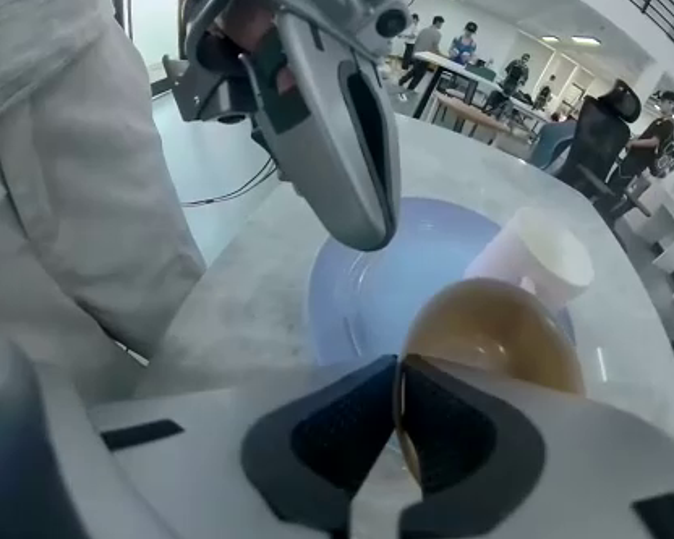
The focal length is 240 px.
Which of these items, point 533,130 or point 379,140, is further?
point 533,130

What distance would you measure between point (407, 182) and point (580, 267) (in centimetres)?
25.3

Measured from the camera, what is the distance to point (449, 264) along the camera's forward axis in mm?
241

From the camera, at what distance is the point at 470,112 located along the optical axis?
0.799m

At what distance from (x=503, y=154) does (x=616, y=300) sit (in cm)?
41.8

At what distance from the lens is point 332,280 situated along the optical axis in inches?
7.82

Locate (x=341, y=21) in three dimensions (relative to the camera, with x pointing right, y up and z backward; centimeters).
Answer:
(-0.6, 12.0, -8.6)

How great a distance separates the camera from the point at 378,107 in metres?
0.116

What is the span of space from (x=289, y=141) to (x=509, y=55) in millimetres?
6080

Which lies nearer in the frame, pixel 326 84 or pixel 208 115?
pixel 326 84

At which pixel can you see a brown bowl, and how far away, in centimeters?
[498, 331], 12.3 centimeters

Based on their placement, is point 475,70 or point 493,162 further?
point 475,70

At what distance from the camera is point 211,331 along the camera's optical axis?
18.8 cm

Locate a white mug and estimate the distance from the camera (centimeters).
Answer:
(538, 256), 12.4 centimeters

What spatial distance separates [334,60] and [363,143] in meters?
0.042

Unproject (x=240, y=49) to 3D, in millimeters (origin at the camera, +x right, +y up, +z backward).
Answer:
(-59, 111, -100)

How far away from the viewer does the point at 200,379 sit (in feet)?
0.552

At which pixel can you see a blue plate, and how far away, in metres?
(391, 290), 0.219 metres

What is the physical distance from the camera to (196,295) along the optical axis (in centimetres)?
20.2

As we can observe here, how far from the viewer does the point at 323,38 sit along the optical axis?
8.3 cm
